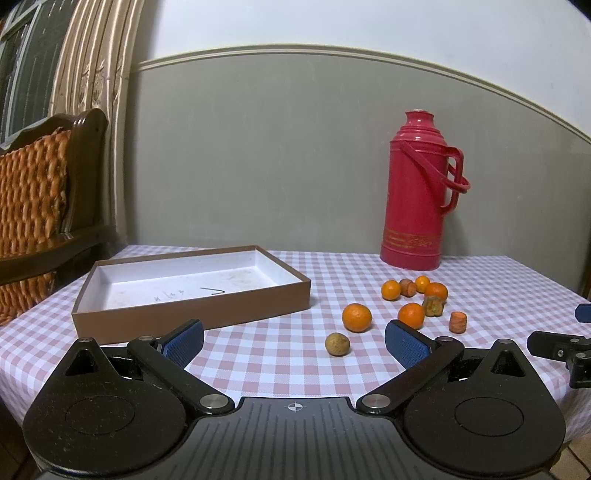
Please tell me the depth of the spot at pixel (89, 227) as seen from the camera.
566 mm
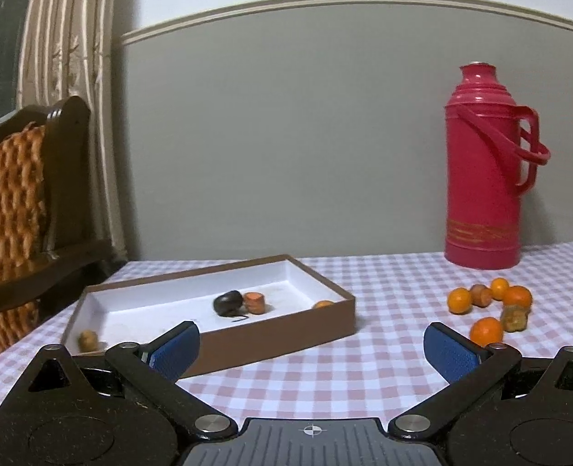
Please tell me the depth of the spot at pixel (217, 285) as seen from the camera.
519 mm
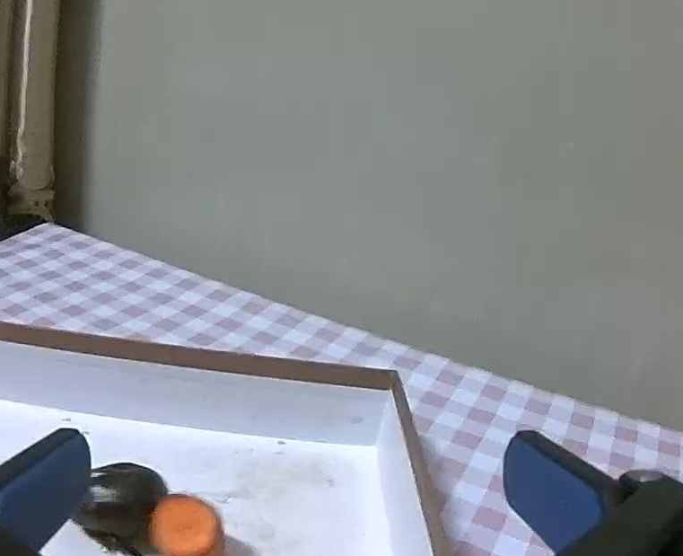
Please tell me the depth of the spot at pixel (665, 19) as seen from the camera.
368 mm
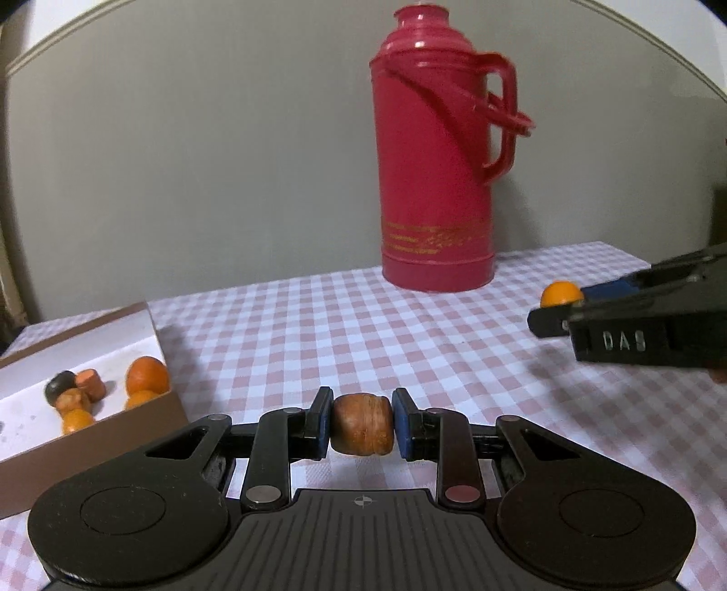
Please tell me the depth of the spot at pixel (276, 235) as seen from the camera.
490 mm
